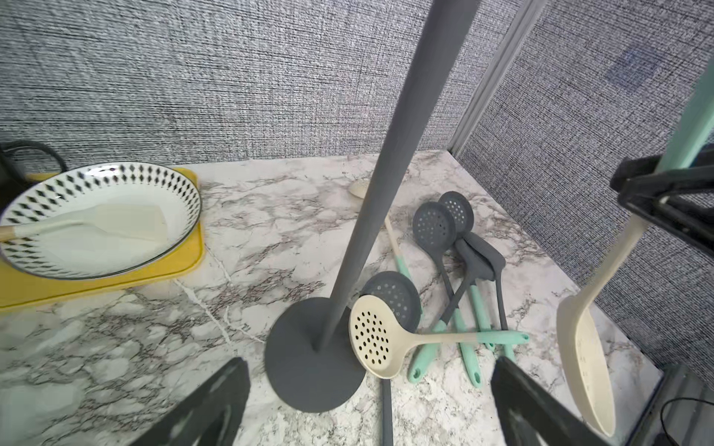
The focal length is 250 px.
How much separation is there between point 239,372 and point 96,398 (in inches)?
11.94

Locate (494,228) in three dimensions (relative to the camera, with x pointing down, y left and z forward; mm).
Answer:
(2, -322, 624)

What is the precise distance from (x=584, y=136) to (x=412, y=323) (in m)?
0.58

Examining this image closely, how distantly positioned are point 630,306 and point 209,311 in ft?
2.77

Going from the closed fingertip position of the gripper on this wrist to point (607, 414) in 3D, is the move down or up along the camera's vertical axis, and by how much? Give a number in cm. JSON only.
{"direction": "down", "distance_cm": 7.8}

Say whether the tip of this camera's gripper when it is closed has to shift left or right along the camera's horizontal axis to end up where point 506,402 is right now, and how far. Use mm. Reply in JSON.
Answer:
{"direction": "right", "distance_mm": 47}

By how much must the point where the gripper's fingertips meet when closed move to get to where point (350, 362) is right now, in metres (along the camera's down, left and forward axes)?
(0.121, 0.020, 0.242)

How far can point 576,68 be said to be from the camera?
22.31 inches

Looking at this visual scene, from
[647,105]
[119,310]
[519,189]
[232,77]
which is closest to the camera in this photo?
[119,310]

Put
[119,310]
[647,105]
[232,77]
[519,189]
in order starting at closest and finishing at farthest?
[119,310]
[232,77]
[647,105]
[519,189]

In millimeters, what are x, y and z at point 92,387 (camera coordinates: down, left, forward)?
(154, 282, 256)

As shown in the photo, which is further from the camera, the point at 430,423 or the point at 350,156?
the point at 350,156

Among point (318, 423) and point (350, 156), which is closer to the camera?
point (318, 423)

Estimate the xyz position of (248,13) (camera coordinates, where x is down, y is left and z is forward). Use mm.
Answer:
(-323, 188, 402)

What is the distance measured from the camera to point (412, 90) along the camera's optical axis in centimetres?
11.8

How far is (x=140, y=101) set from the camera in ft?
1.35

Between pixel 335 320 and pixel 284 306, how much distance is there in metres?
0.13

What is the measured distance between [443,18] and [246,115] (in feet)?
1.64

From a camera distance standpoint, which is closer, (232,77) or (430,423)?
(430,423)

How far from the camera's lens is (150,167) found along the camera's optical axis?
40.2cm

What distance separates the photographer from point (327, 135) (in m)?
0.61

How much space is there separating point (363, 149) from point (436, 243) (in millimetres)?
331

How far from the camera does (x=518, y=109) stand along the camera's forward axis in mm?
683

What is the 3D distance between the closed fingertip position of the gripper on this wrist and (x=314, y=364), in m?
0.26

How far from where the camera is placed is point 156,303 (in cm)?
31.9

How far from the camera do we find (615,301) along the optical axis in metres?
0.58

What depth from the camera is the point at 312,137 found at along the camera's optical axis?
23.46 inches
